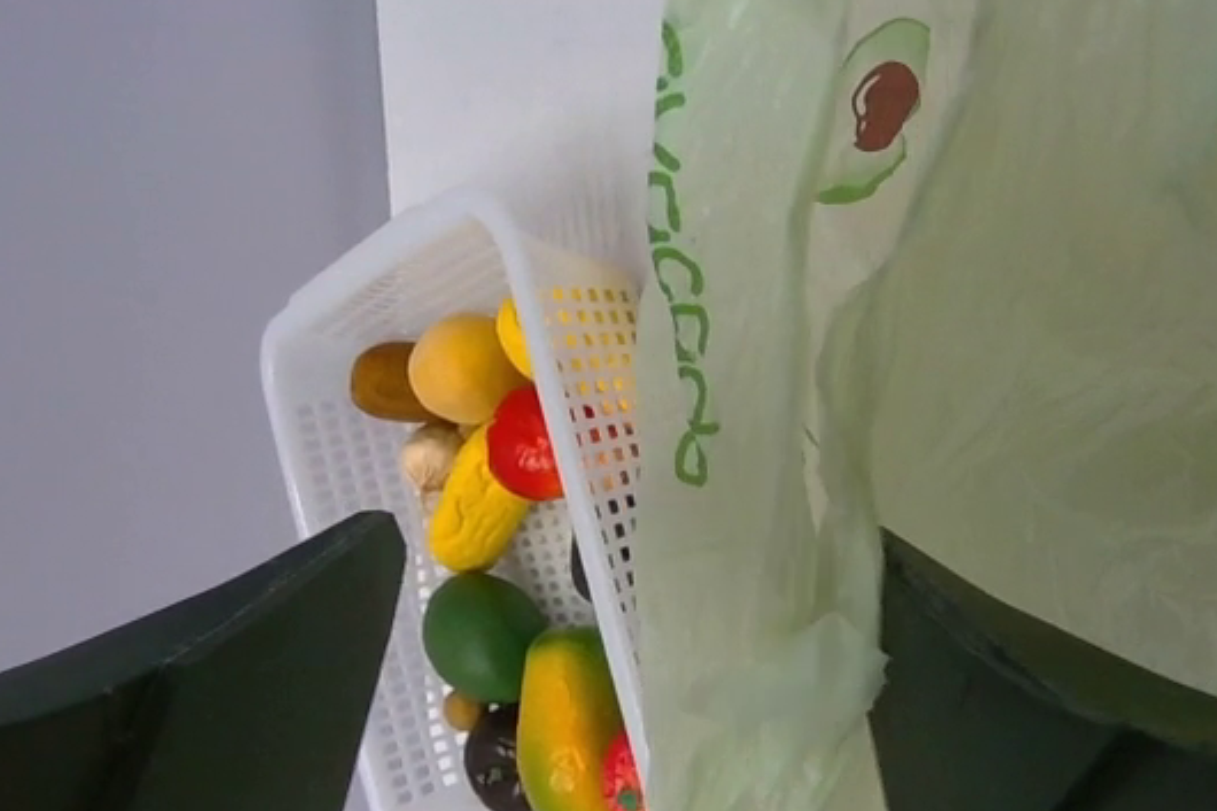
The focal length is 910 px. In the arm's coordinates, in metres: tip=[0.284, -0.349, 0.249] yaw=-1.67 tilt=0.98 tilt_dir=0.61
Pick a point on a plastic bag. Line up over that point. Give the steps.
Plastic bag: pixel (1105, 375)
Spot straight below the gripper: (1068, 404)
Gap right in the picture ≈ 0.007 m
Gap up in the picture ≈ 0.009 m
Picture right, in the arm's axes = (cos(yaw), sin(yaw)) = (cos(-1.67), sin(-1.67)) = (-0.099, -0.995)
Picture up, in the arm's axes = (-sin(yaw), cos(yaw)) = (0.995, -0.099)
Move = gap right × picture right + gap up × picture up = 0.007 × (-0.099, -0.995) + 0.009 × (0.995, -0.099) = (0.008, -0.008) m
Target = tip + move = (0.284, -0.349) + (0.008, -0.008) = (0.292, -0.357) m
Length of the move = √(0.008² + (-0.008)²) = 0.011 m
Lined up to begin with (within 0.02 m)? 0.011 < 0.02, so yes
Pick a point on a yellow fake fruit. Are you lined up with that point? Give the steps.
Yellow fake fruit: pixel (570, 724)
Spot straight below the gripper: (1068, 404)
Gap right in the picture ≈ -0.218 m
Gap up in the picture ≈ -0.189 m
Picture right, in the arm's axes = (cos(yaw), sin(yaw)) = (cos(-1.67), sin(-1.67)) = (-0.099, -0.995)
Picture up, in the arm's axes = (-sin(yaw), cos(yaw)) = (0.995, -0.099)
Move = gap right × picture right + gap up × picture up = -0.218 × (-0.099, -0.995) + (-0.189) × (0.995, -0.099) = (-0.166, 0.236) m
Target = tip + move = (0.284, -0.349) + (-0.166, 0.236) = (0.118, -0.113) m
Length of the move = √((-0.166)² + 0.236²) = 0.289 m
Lined up (within 0.02 m)? 0.289 ≥ 0.02, so no
